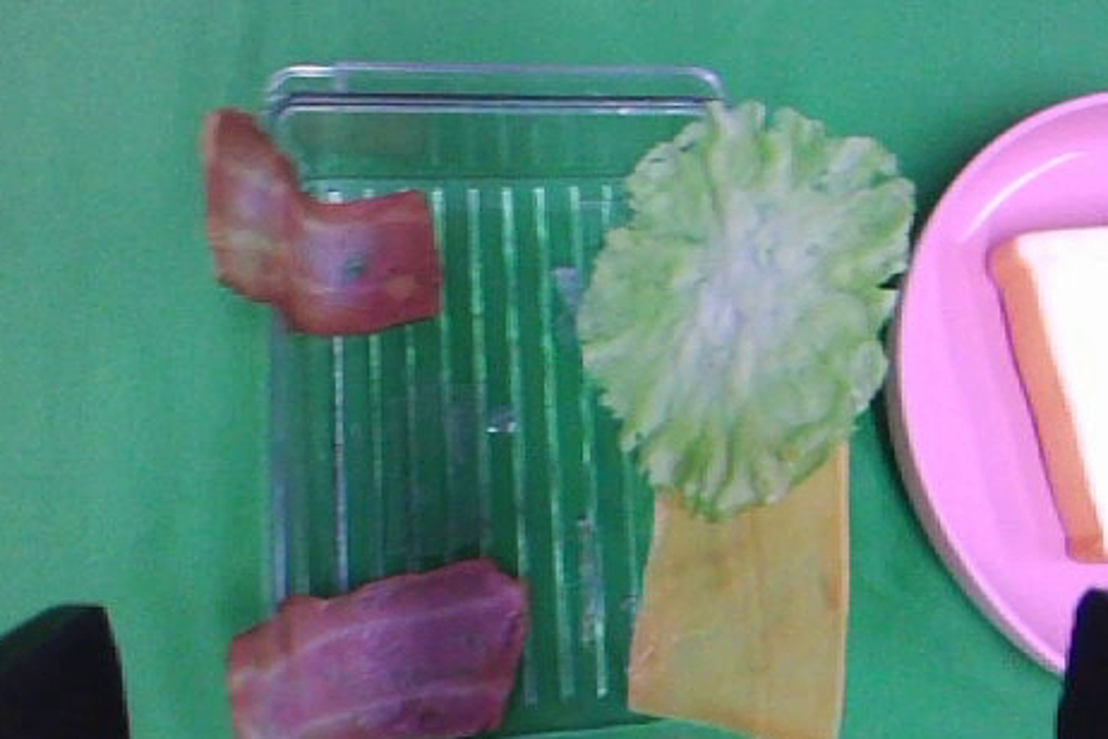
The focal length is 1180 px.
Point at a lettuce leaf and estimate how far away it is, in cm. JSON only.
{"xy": [732, 313], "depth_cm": 33.5}
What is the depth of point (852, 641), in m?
0.376
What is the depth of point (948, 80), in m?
0.423
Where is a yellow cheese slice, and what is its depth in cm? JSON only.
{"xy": [737, 649], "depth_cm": 33.0}
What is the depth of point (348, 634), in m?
0.333
